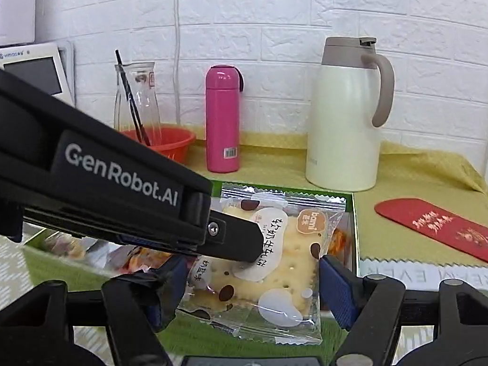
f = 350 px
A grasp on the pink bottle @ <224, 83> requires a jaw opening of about 6.2 cm.
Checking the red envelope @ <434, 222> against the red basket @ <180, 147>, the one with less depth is the red envelope.
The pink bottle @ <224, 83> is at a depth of 62.3 cm.
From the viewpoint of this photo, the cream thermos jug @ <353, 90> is 54.2 cm away.
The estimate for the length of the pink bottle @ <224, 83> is 20.2 cm.
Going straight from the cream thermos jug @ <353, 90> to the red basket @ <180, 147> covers 31.8 cm.
